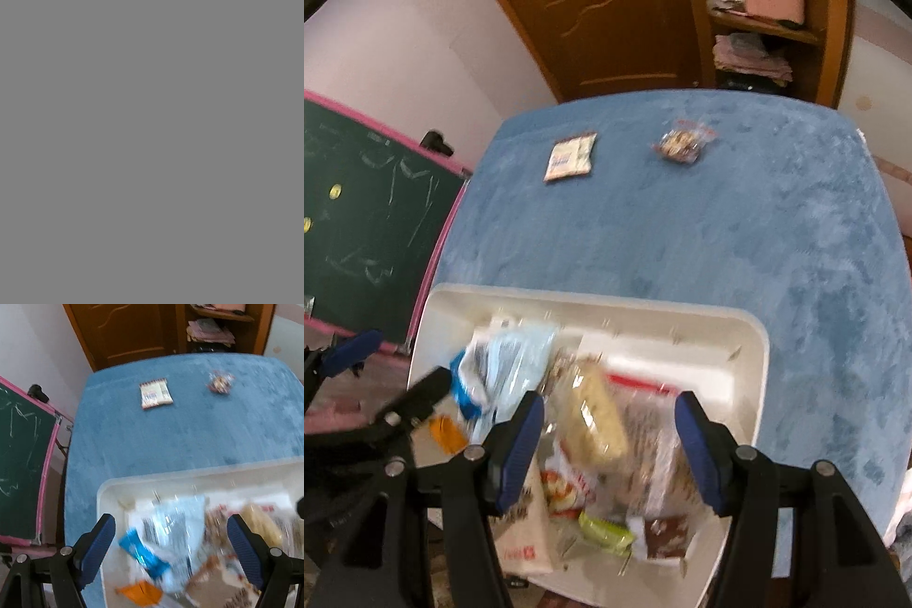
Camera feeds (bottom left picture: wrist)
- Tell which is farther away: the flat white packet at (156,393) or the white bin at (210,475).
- the flat white packet
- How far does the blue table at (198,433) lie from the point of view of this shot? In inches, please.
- 12.7 inches
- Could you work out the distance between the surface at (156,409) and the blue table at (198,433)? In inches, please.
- 4.3 inches
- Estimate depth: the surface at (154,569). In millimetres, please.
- 187 millimetres
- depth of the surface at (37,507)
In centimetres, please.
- 46.8 centimetres
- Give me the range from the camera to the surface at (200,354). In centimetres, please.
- 44.9 centimetres
